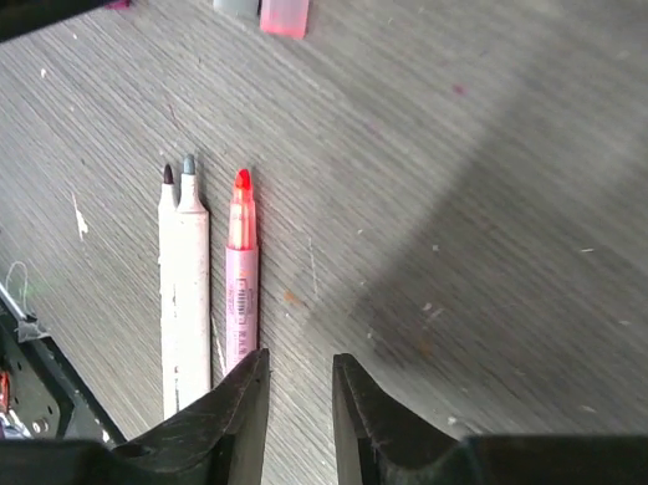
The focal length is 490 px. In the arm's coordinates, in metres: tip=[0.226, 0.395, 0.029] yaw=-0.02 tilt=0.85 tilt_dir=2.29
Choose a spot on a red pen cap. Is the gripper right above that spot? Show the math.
Red pen cap: pixel (276, 21)
Going straight down, the gripper lands at: (329, 347)
Error right in the image ≈ -0.014 m
Error up in the image ≈ 0.097 m
Image right, in the arm's axes = (cos(yaw), sin(yaw)) = (cos(-0.02), sin(-0.02)) = (1.000, -0.020)
Image up, in the arm's axes = (-sin(yaw), cos(yaw)) = (0.020, 1.000)
Move = error right × image right + error up × image up = -0.014 × (1.000, -0.020) + 0.097 × (0.020, 1.000) = (-0.012, 0.097) m
New position = tip + move = (0.226, 0.395) + (-0.012, 0.097) = (0.214, 0.492) m
Length of the move = √((-0.012)² + 0.097²) = 0.098 m
Lined up (within 0.02 m)? 0.098 ≥ 0.02, so no
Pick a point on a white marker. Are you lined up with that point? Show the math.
White marker: pixel (190, 261)
Going straight down, the gripper lands at: (329, 347)
Error right in the image ≈ -0.057 m
Error up in the image ≈ 0.023 m
Image right, in the arm's axes = (cos(yaw), sin(yaw)) = (cos(-0.02), sin(-0.02)) = (1.000, -0.020)
Image up, in the arm's axes = (-sin(yaw), cos(yaw)) = (0.020, 1.000)
Move = error right × image right + error up × image up = -0.057 × (1.000, -0.020) + 0.023 × (0.020, 1.000) = (-0.057, 0.024) m
New position = tip + move = (0.226, 0.395) + (-0.057, 0.024) = (0.169, 0.419) m
Length of the move = √((-0.057)² + 0.024²) = 0.062 m
Lined up (within 0.02 m)? 0.062 ≥ 0.02, so no
